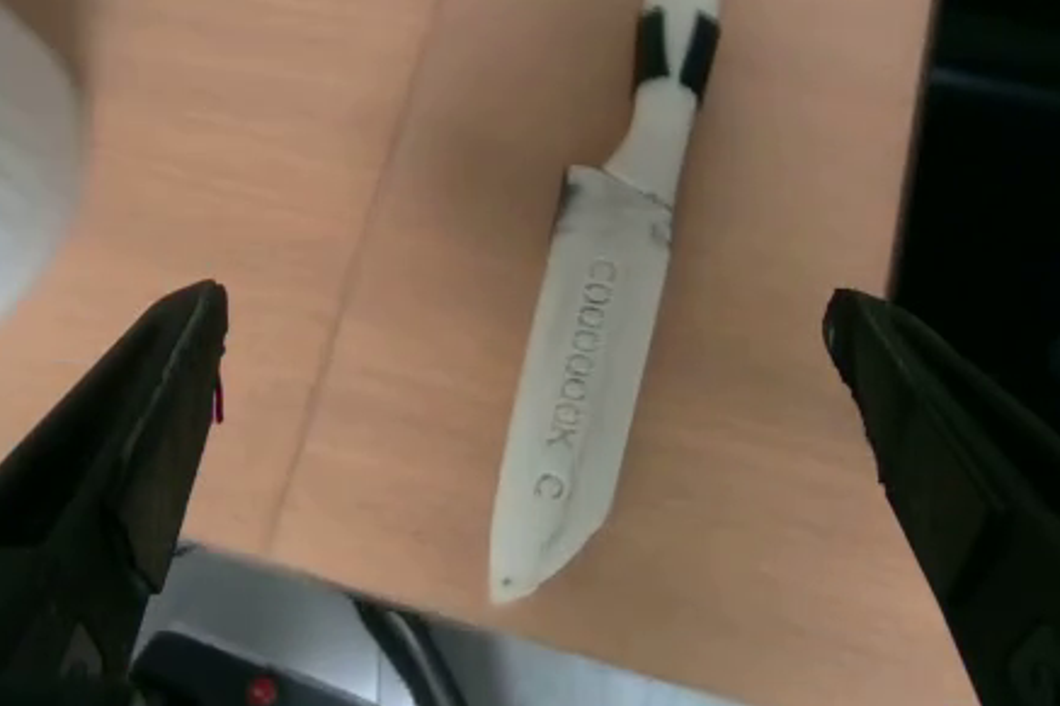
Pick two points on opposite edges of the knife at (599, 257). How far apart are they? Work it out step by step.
True size ≈ 4.3 cm
Edge pixels: (552, 247), (665, 273)
Size in the image = sqrt((665 - 552)^2 + (273 - 247)^2) = 116 px
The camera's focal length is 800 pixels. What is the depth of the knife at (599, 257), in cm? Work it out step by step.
Distance from the camera = focal length * true size / size in the image = 800 * 4.3 / 116 = 29.7 cm
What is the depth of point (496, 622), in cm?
28.6
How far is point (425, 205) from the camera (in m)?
0.33
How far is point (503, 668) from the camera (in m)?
1.00
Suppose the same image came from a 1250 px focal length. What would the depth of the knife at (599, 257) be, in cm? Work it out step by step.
Distance from the camera = focal length * true size / size in the image = 1250 * 4.3 / 116 = 46.3 cm
